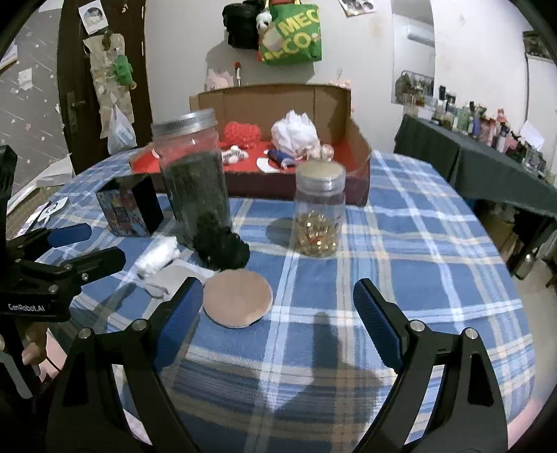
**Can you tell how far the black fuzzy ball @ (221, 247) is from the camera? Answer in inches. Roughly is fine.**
roughly 7 in

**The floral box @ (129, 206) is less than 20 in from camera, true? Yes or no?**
yes

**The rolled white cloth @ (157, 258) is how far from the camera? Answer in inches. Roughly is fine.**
roughly 7 in

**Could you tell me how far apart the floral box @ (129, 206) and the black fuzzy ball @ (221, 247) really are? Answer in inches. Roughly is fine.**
roughly 5 in

